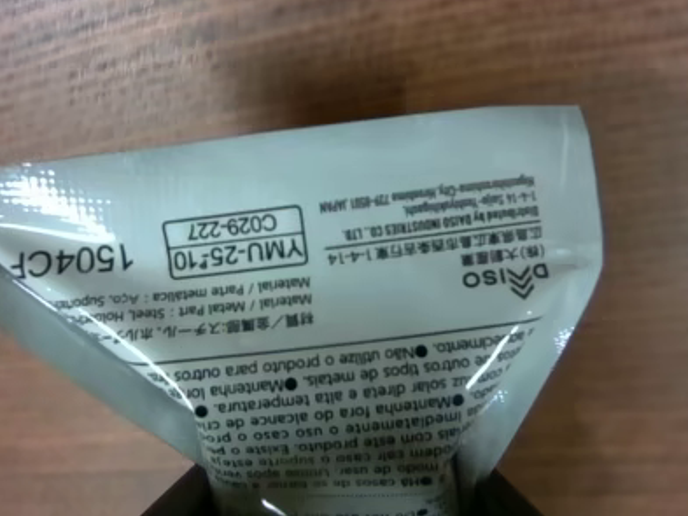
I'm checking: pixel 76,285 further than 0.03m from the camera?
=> yes
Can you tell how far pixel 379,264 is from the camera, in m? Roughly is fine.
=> 0.07m
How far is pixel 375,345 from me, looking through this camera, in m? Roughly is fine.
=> 0.07m
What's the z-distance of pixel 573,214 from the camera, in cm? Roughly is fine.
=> 7cm
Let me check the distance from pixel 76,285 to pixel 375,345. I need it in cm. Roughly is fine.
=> 4cm
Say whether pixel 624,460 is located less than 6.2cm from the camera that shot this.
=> no
